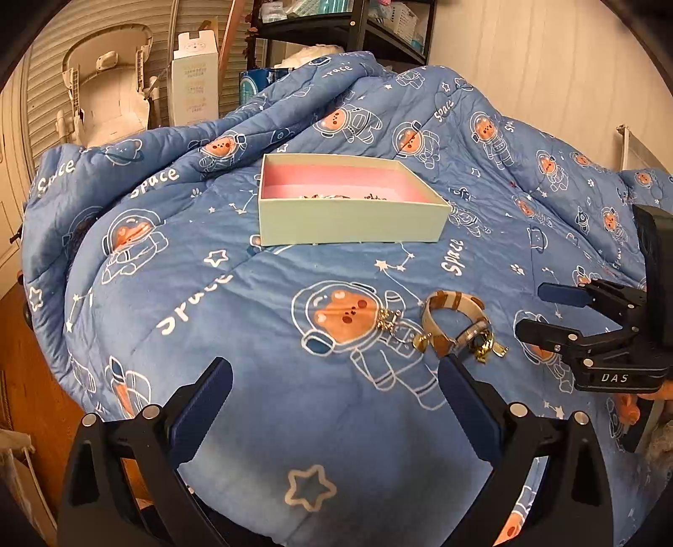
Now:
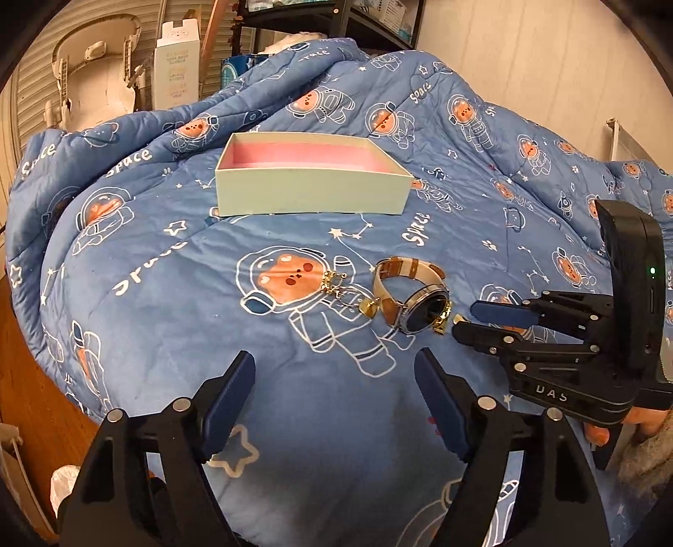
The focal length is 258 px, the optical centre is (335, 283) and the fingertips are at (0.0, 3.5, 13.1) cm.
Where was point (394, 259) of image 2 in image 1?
[440, 293]
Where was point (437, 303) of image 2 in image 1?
[482, 337]
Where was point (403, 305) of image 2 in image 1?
[454, 341]
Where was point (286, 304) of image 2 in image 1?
[346, 343]
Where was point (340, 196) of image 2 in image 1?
[382, 226]
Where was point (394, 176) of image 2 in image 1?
[435, 206]
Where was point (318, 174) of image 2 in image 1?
[363, 205]
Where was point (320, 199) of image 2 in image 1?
[363, 229]
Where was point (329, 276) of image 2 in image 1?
[384, 314]
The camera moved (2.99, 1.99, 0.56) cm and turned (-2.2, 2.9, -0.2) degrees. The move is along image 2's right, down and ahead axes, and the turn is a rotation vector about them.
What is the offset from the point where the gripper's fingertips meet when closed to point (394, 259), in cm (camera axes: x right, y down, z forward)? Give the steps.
Same point in image 1: (440, 293)
Lens distortion: too large to triangulate
Estimated depth ≈ 20.0 cm
Right of the camera = (x - centre x) · depth / focal length = (394 - 335) · 20.0 / 258 = 4.6 cm
Down from the camera = (y - centre y) · depth / focal length = (259 - 283) · 20.0 / 258 = -1.9 cm
From the fingertips = (right, down, depth) - fingertips = (4.6, -1.9, 20.0) - (0.0, 3.5, 13.1) = (4.6, -5.4, 6.9) cm
Is that point where the fingertips would close? no
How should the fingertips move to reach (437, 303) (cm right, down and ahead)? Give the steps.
Same point in image 1: (482, 337)
Lens distortion: too large to triangulate
Estimated depth ≈ 16.4 cm
Right of the camera ≈ 6.8 cm
Down from the camera ≈ 1.4 cm
From the fingertips = (right, down, depth) - fingertips = (6.8, 1.4, 16.4) - (0.0, 3.5, 13.1) = (6.8, -2.1, 3.3) cm
Is that point where the fingertips would close? no
